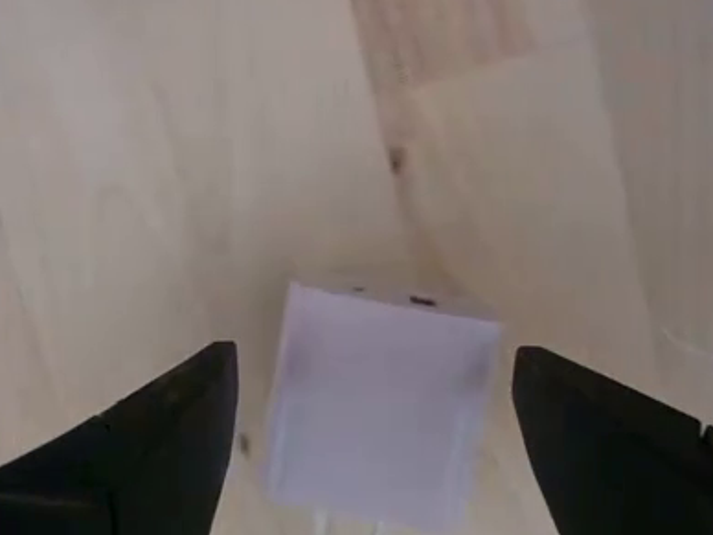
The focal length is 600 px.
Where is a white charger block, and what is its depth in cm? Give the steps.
Position in the image: (375, 405)
Edge pixels: (273, 386), (483, 422)
Span in the image = sqrt((483 - 273)^2 + (422 - 386)^2) = 213 px
True span ≈ 4.0 cm
Distance from the camera = focal length * true span / span in the image = 600 * 4.0 / 213 = 11.3 cm
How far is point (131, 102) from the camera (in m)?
0.14
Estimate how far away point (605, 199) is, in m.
0.13
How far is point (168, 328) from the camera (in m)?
0.14
